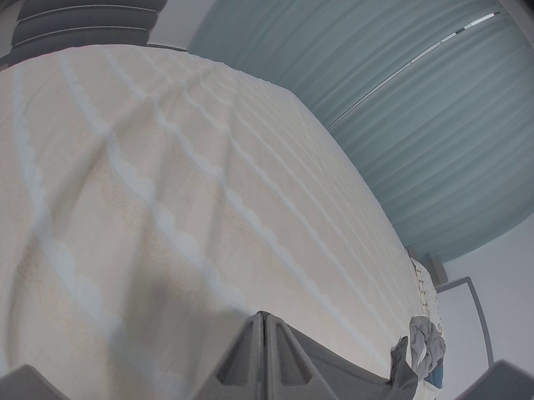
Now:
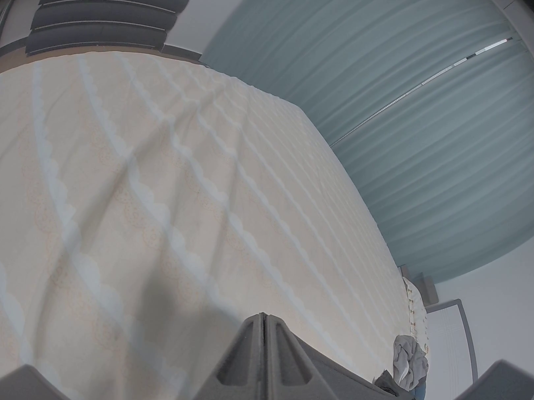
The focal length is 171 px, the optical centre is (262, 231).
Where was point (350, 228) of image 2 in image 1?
[355, 207]
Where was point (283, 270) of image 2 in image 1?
[292, 250]
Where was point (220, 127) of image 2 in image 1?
[209, 105]
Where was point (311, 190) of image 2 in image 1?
[313, 168]
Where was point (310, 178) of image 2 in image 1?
[310, 156]
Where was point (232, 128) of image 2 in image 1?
[222, 106]
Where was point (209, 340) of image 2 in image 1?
[211, 337]
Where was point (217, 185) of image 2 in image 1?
[210, 159]
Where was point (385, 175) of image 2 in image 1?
[384, 155]
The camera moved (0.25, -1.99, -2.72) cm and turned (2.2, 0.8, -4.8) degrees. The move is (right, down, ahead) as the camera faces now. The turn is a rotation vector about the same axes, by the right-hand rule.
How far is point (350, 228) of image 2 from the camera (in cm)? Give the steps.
In image 1: (355, 207)
Lens distortion: too large to triangulate
Depth by eye ≈ 51.6 cm
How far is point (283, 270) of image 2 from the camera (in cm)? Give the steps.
In image 1: (292, 250)
Lens distortion: small
With the camera's turn undone = (292, 250) rotated by (-2.2, -0.8, 4.8) degrees = (288, 259)
Shift in y = 259 - 270 = -11 px
Pixels from centre = 259 - 231 = 28 px
Depth = (focal length × move down - pixels from centre × move ahead) / shift = (171 × (-1.99) - 28 × (-2.72)) / (-11) = (-340.29 - (-76.16)) / (-11) = -264.13 / (-11) = 24.0 cm
